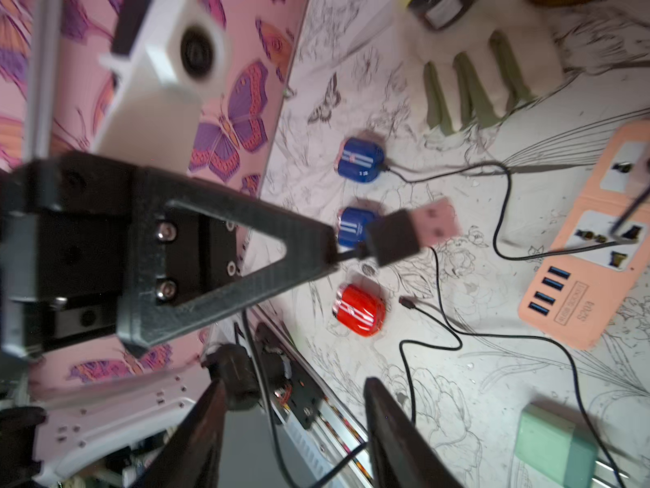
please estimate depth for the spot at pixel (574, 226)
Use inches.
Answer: I'd estimate 9.4 in.
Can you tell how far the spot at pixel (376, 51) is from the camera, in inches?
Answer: 16.5 in, roughly.
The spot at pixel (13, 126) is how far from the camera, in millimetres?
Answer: Close to 378 mm.
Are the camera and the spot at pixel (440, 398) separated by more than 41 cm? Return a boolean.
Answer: false
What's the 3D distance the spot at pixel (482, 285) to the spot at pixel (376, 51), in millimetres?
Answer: Straight line: 340 mm.
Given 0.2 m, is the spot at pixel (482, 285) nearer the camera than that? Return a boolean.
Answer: false
